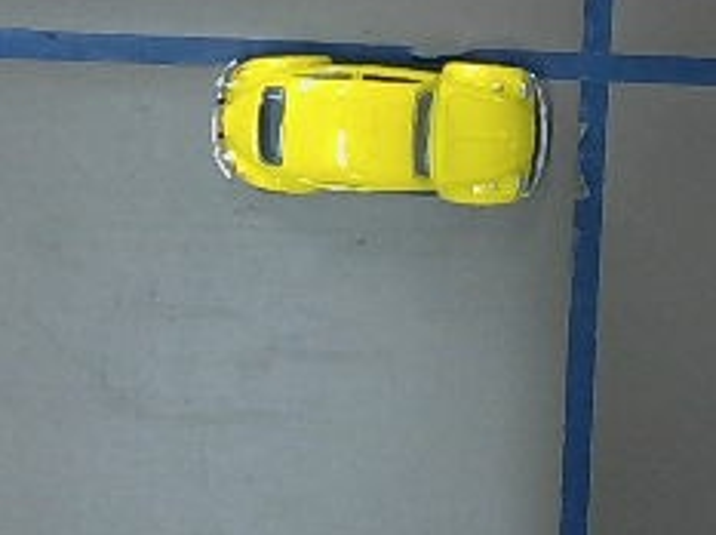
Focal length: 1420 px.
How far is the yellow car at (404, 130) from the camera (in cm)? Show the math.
Real span ≈ 11.2 cm
Endpoints: (213, 123), (545, 136)
Apparent span = √((545 - 213)² + (136 - 123)²) = 332 px
Distance = focal length × real span / apparent span = 1420 × 11.2 / 332 = 47.9 cm
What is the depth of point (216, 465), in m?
0.507
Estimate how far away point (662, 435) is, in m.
0.506
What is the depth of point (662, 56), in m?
0.500
